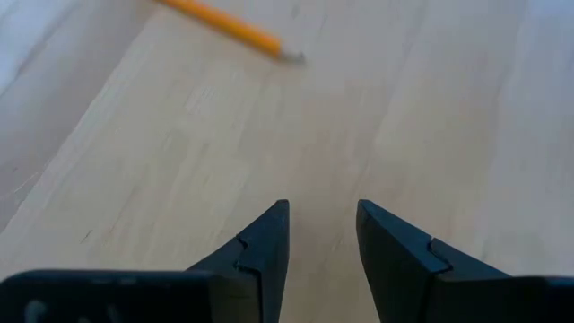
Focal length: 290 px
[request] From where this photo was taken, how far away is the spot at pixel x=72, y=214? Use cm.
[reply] 13.1 cm
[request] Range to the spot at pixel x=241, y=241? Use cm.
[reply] 7.1 cm
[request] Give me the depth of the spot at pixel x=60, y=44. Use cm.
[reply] 16.1 cm
